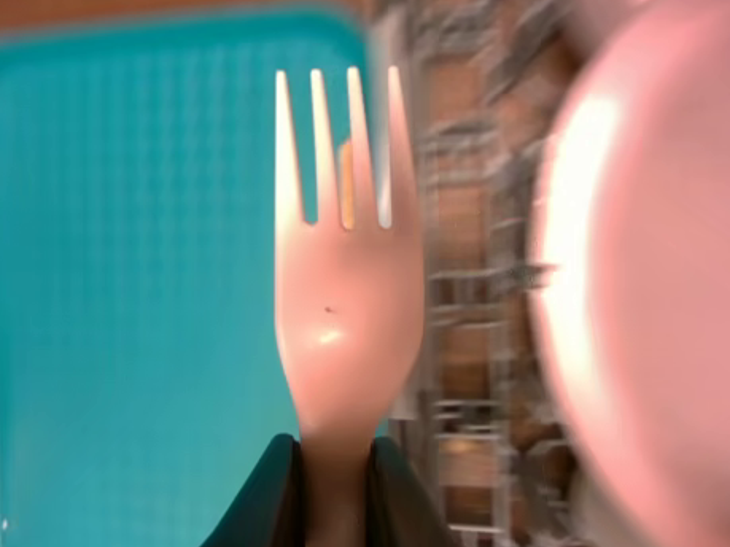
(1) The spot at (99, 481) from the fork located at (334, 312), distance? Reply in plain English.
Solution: The actual distance between the spot at (99, 481) and the fork located at (334, 312) is close to 0.340 m.
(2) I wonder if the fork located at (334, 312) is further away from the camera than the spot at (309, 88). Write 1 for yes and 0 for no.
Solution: 0
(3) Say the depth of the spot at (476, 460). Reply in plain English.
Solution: The picture puts the spot at (476, 460) at a depth of 0.298 m.
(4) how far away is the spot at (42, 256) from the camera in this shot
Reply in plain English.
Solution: The picture puts the spot at (42, 256) at a depth of 0.350 m.
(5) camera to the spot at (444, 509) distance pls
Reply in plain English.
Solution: Relative to the camera, the spot at (444, 509) sits at a depth of 0.303 m.
